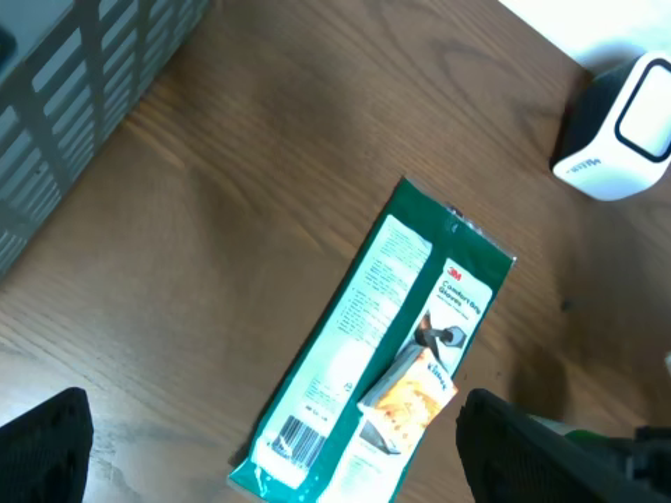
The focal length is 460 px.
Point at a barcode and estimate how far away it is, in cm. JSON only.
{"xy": [297, 446], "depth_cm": 36.0}
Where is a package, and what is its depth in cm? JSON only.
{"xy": [411, 301], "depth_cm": 40.4}
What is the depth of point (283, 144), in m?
0.401
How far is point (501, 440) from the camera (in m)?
0.079
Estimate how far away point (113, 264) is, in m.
0.351
